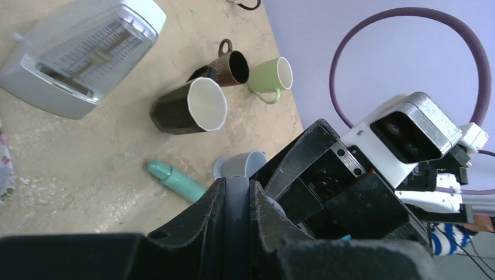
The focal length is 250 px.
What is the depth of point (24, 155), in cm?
29.0
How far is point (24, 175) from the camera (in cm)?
28.9
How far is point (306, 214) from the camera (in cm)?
21.8
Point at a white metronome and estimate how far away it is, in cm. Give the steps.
Position in the image: (82, 52)
Opposite edges: (48, 16), (117, 83)
Apparent size = sqrt((117 - 48)^2 + (83 - 16)^2) = 96 px
Physical size ≈ 9.8 cm
Depth = focal length * physical size / apparent size = 250 * 9.8 / 96 = 25.5 cm
